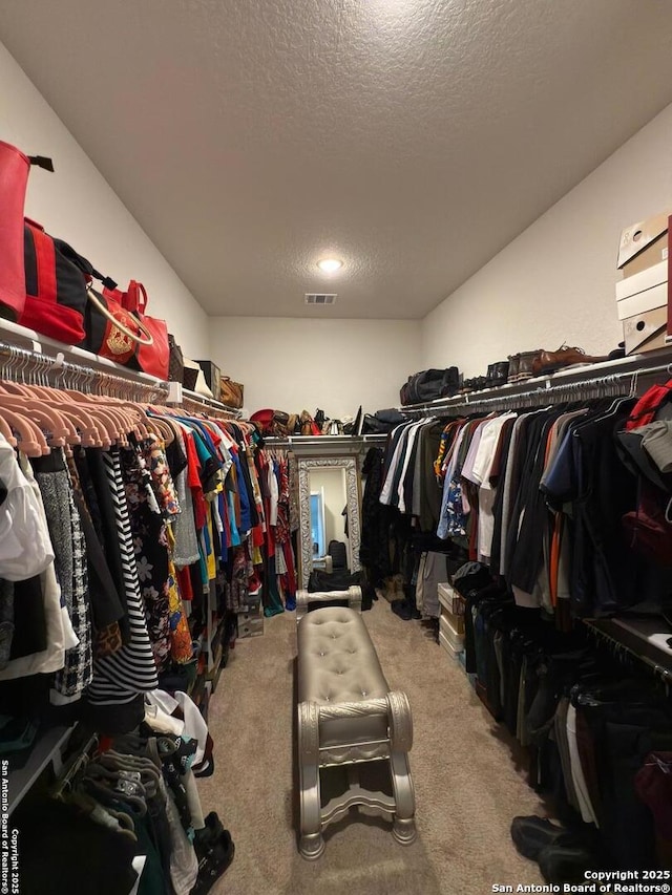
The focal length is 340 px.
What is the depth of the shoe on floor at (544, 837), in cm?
123.8
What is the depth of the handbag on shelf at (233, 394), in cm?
302.9
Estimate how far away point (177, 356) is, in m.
1.885
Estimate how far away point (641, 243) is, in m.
1.119
